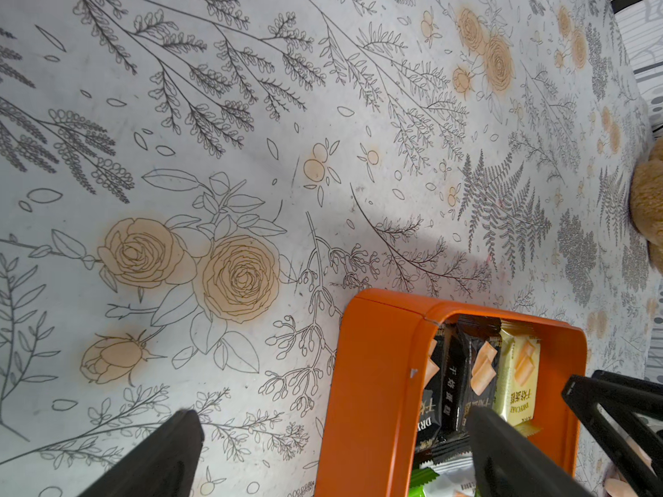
The approach-axis offset between the TCP and the orange plastic storage box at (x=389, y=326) is 49 mm.
The off-center distance of the orange plastic storage box from the gripper centerline is 31 mm to the right.
